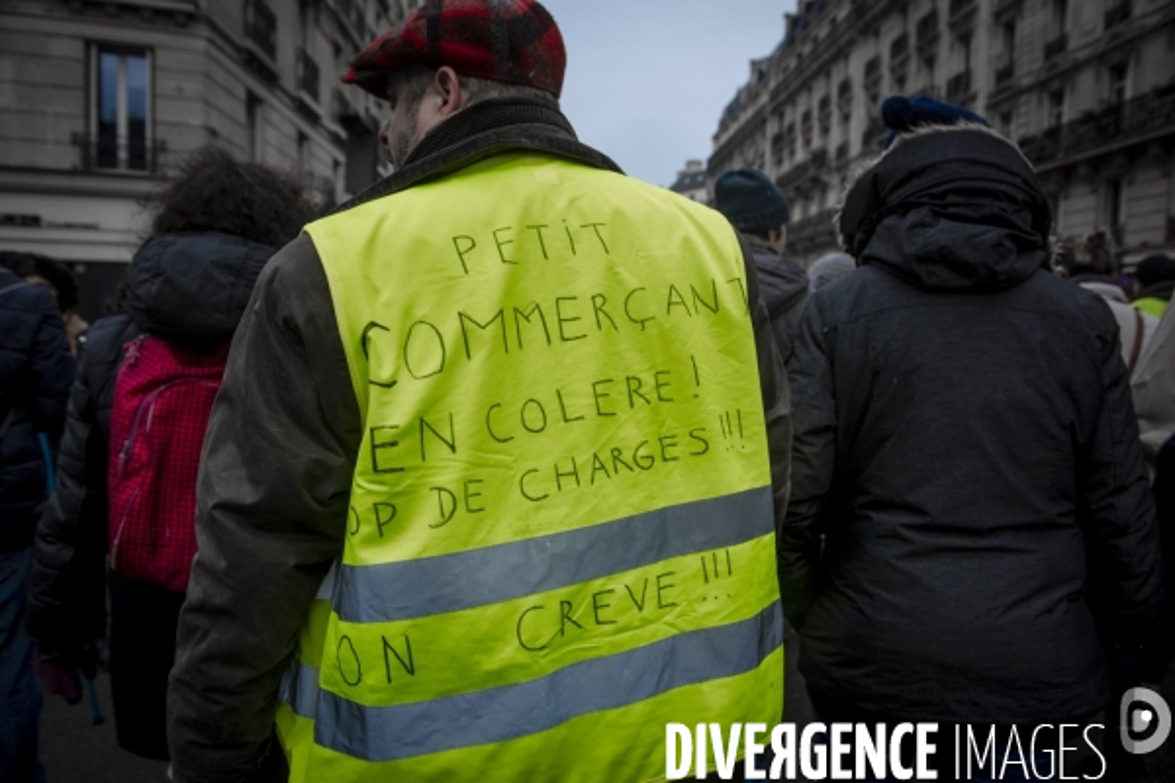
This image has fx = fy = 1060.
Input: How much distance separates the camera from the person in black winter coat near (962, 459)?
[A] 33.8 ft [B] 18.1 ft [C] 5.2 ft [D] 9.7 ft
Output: C
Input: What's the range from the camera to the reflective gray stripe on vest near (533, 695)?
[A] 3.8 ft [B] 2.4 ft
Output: A
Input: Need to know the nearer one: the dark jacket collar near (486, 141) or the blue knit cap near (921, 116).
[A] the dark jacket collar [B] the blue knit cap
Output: A
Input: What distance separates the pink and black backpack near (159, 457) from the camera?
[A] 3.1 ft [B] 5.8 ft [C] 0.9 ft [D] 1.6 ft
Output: B
